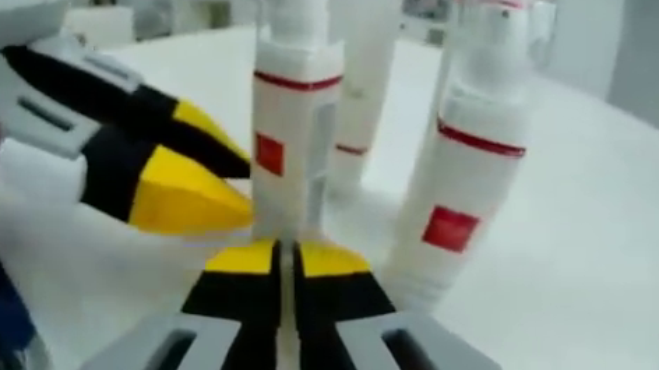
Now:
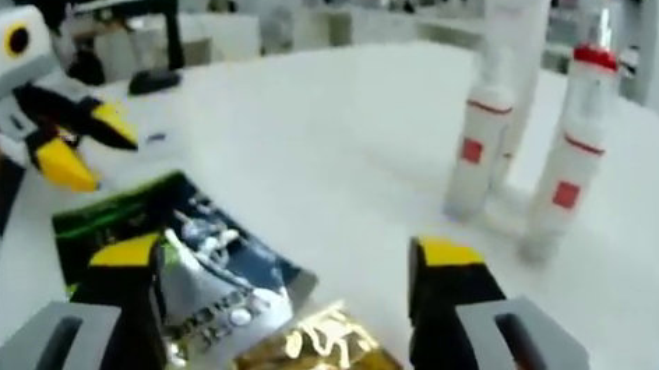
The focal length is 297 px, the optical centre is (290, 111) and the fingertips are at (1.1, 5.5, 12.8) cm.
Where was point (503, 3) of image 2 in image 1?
out of view
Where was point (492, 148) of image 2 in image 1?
[302, 145]
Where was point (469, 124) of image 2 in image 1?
[260, 113]
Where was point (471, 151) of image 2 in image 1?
[268, 155]
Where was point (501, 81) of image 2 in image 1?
[310, 32]
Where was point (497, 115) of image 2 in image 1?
[306, 91]
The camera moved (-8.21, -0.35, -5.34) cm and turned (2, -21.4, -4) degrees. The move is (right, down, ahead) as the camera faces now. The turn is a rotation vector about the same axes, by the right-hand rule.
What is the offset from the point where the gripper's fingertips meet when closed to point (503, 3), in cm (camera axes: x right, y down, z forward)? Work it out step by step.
In image 1: out of view, so can't triangulate
Depth by eye ≈ 16.5 cm
Right of the camera ≈ 15.6 cm
Down from the camera ≈ -7.9 cm
Offset = (right, down, depth) − fingertips = (15.6, -7.9, 16.5) − (1.1, 5.5, 12.8) = (14.5, -13.4, 3.7) cm
Would closing now pinch that exact spot? no
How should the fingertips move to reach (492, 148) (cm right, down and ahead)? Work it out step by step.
In image 1: (302, 145)
Lens distortion: too large to triangulate
Depth by eye ≈ 14.9 cm
Right of the camera ≈ 12.2 cm
Down from the camera ≈ 2.3 cm
Offset = (right, down, depth) − fingertips = (12.2, 2.3, 14.9) − (1.1, 5.5, 12.8) = (11.1, -3.2, 2.1) cm
Would closing now pinch that exact spot? no
